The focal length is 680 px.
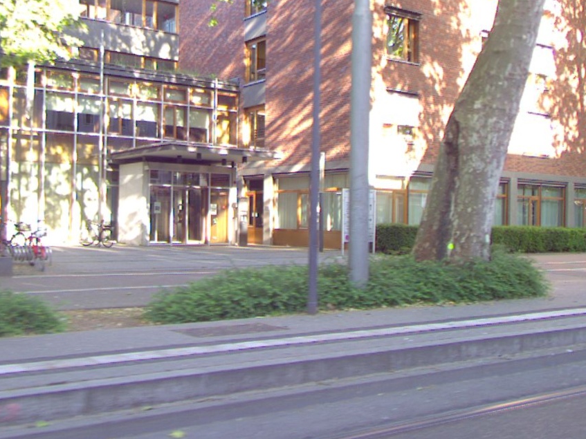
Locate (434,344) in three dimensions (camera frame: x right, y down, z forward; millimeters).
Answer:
(1319, 1156, 6926)

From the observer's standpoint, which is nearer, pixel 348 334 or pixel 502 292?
pixel 348 334

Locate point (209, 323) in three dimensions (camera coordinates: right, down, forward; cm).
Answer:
(-95, 113, 763)

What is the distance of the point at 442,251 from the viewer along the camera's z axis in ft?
38.0

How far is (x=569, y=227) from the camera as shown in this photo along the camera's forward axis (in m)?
32.0

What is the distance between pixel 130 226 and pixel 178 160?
10.7ft

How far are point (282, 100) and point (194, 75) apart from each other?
444cm

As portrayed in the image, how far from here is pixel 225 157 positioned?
30007 mm

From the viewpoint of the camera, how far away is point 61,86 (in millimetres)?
26597

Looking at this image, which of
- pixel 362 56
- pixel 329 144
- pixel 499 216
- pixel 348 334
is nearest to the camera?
pixel 348 334

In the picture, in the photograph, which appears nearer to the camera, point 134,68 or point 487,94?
point 487,94

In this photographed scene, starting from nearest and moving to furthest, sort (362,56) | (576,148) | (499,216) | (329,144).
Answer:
(362,56) → (329,144) → (499,216) → (576,148)

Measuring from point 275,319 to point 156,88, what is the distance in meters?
23.3

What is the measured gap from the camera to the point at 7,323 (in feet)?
22.1

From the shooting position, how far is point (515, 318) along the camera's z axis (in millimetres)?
8557

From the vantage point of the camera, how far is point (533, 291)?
11766 mm

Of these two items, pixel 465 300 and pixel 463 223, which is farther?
pixel 463 223

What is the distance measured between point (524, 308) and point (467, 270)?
1664mm

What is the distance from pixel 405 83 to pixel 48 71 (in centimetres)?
1430

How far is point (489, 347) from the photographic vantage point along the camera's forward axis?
296 inches

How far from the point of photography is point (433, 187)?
12015 mm

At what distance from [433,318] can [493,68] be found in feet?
15.4

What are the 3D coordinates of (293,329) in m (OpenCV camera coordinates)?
(-0.02, 1.11, 7.26)
